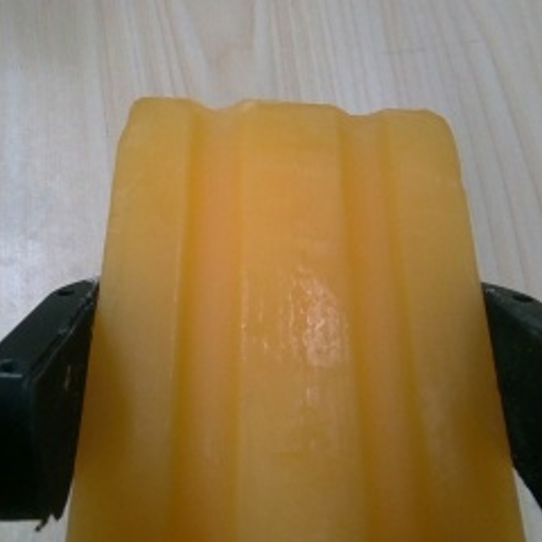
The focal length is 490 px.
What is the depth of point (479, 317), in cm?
8.2
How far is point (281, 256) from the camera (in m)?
0.082
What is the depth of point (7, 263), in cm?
20.2
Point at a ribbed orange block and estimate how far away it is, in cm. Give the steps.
Pixel: (294, 418)
Edge pixels: (95, 320), (484, 320)
Size in pixels = 484 - 95 = 389 px
Actual size ≈ 6.4 cm
Distance = focal length * actual size / size in pixels = 490 * 6.4 / 389 = 8.1 cm
